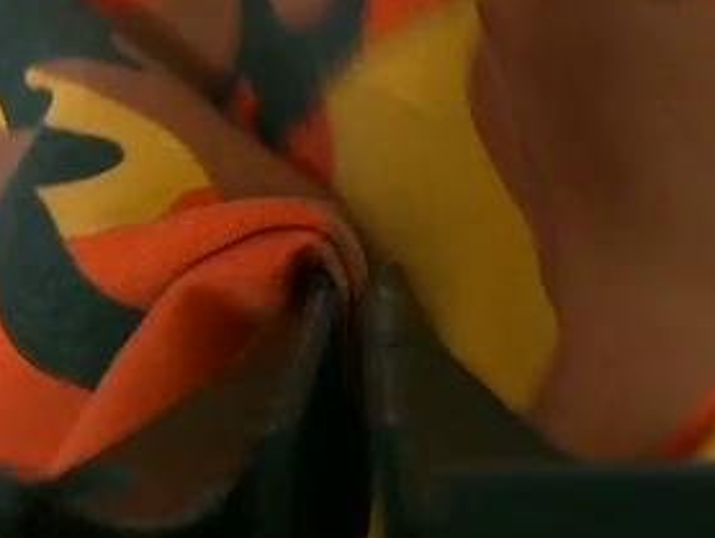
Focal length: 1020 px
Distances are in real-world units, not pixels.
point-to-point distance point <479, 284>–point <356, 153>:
3 cm
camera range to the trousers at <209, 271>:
15 cm
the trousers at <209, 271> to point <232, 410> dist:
6 cm
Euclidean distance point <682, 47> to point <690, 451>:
7 cm
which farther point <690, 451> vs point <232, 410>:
Point <690, 451>
